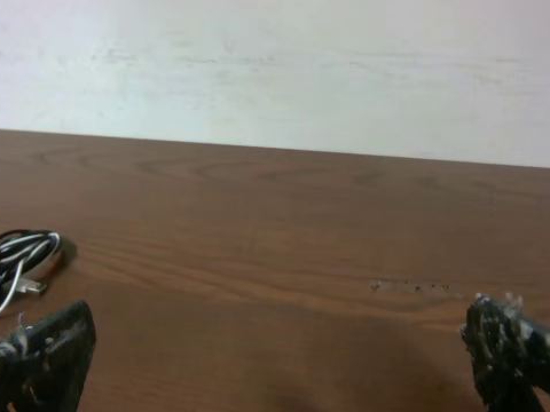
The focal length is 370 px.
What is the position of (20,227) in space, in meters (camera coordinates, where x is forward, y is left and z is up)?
(0.432, 0.300, -0.025)

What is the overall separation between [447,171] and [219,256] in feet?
1.18

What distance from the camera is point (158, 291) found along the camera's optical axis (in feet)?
1.12

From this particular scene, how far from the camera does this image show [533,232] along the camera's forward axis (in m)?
0.41

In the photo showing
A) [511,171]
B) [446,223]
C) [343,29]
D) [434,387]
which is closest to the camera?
[434,387]

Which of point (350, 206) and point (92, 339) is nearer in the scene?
point (92, 339)

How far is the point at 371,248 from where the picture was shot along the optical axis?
15.30 inches

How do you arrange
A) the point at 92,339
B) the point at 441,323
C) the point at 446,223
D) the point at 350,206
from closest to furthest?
1. the point at 92,339
2. the point at 441,323
3. the point at 446,223
4. the point at 350,206

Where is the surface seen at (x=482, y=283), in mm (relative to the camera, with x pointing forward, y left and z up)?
(343, -192, -72)

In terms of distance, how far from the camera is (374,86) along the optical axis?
531 mm

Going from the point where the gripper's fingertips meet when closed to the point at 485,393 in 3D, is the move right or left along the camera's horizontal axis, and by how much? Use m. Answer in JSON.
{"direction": "right", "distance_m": 0.047}

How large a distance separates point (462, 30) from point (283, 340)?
0.44 metres

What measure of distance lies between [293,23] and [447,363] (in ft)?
1.48

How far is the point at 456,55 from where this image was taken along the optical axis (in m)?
0.49

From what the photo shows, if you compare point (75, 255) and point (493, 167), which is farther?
point (493, 167)

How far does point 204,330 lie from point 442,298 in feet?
0.69

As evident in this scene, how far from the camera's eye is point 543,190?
484 millimetres

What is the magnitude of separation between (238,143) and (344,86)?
19.6 cm

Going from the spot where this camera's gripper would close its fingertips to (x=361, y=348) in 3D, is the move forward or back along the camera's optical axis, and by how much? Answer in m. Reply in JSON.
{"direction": "forward", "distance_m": 0.192}

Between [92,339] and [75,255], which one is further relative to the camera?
[75,255]

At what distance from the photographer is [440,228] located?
41.6 cm

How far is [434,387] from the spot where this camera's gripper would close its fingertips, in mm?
219

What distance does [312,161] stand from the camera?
568mm

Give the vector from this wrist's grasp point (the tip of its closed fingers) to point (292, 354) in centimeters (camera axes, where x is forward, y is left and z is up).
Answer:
(18.8, -1.4, -7.8)

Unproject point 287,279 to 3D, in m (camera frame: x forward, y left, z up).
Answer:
(0.352, -0.011, -0.070)

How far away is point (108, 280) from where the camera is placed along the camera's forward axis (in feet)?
1.16

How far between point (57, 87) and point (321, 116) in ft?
1.53
